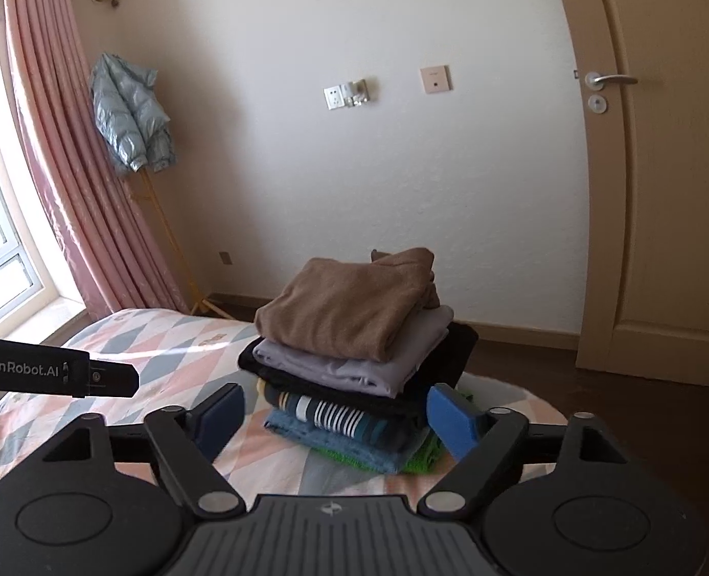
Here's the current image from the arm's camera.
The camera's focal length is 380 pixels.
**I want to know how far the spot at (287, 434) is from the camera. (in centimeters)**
52.8

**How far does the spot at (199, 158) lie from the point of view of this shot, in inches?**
71.0

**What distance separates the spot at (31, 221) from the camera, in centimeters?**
179.6

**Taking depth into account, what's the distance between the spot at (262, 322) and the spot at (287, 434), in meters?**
0.190

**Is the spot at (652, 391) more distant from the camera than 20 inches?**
Yes

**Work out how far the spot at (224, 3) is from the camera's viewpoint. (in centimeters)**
125.3

